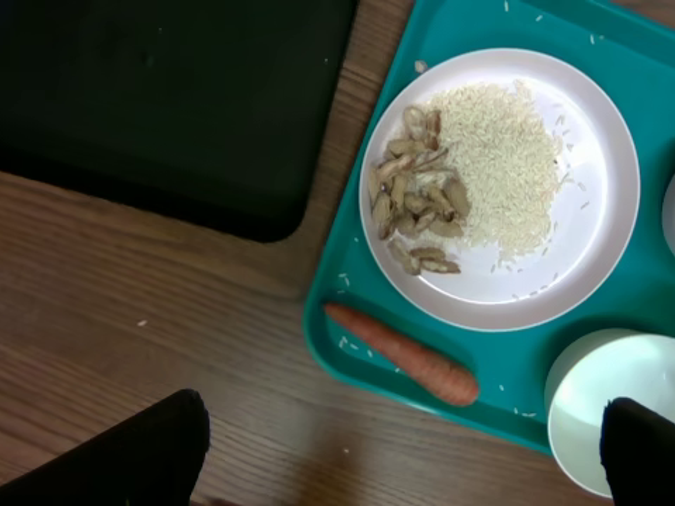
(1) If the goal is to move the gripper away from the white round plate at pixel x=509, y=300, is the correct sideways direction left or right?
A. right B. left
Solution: B. left
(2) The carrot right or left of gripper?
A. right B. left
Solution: A. right
